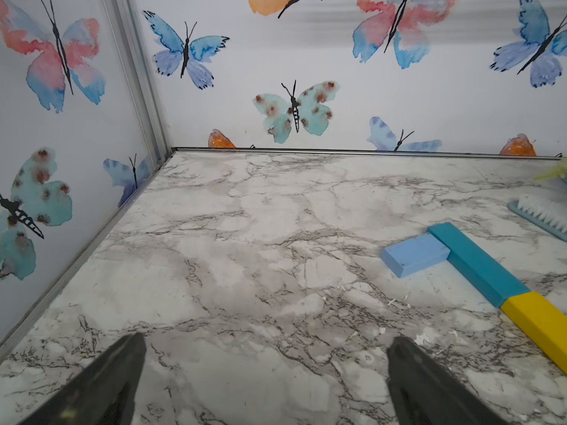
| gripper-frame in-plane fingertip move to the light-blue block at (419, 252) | right 16.2 cm and down 7.5 cm |
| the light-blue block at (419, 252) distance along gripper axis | 15.0 cm |
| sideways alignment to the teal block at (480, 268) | right 21.0 cm |
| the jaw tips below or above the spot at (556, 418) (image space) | above |
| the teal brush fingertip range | 39.8 cm |
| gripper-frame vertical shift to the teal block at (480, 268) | down 7.7 cm |
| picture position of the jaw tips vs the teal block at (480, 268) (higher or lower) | lower |
